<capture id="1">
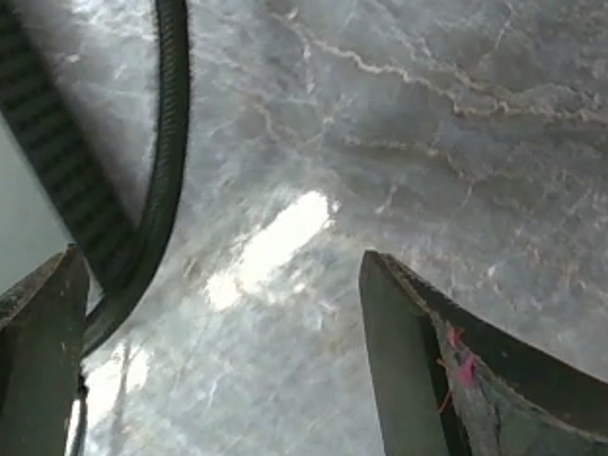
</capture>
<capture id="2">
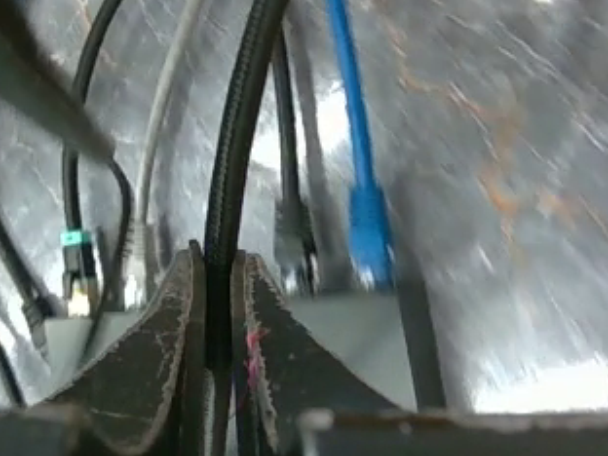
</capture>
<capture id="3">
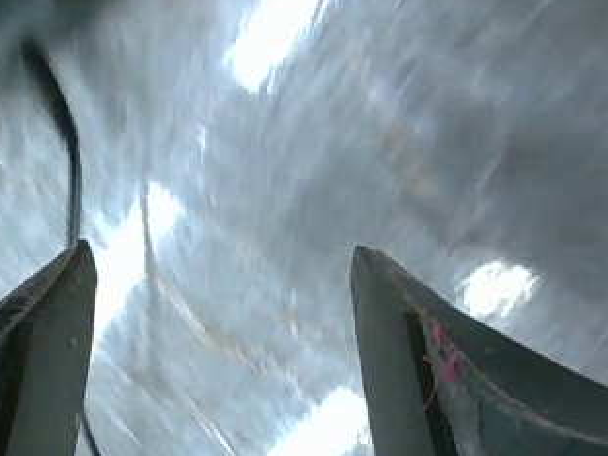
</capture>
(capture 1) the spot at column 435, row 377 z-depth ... 0.100 m
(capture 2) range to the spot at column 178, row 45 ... 0.293 m
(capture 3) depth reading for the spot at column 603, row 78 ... 0.141 m
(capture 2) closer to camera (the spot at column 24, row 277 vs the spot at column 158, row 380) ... the spot at column 158, row 380
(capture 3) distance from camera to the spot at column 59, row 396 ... 0.118 m
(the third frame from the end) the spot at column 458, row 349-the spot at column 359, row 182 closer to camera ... the spot at column 458, row 349
